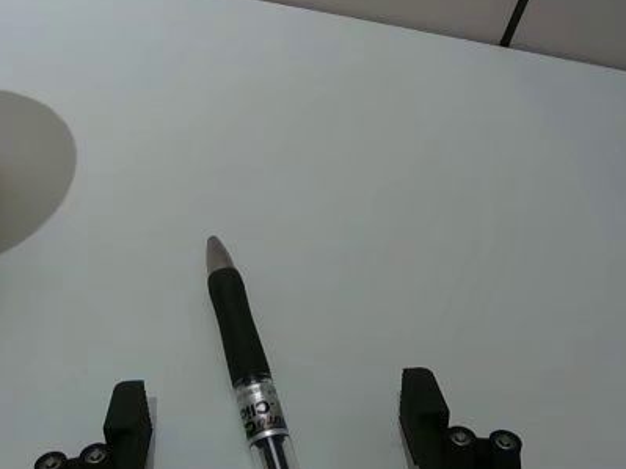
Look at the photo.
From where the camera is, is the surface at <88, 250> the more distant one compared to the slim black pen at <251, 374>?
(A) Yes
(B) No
(A)
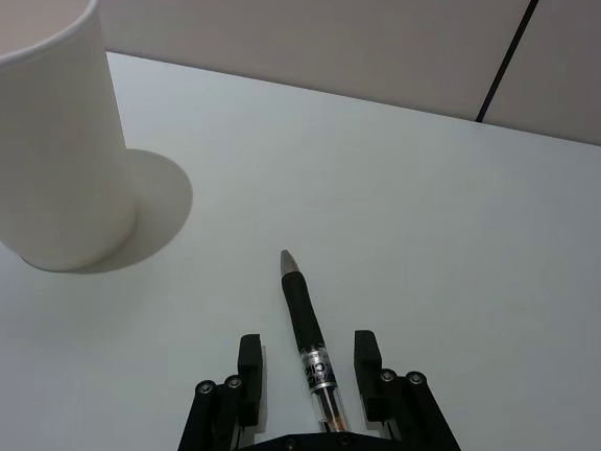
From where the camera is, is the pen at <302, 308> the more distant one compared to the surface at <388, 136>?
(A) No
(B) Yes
(A)
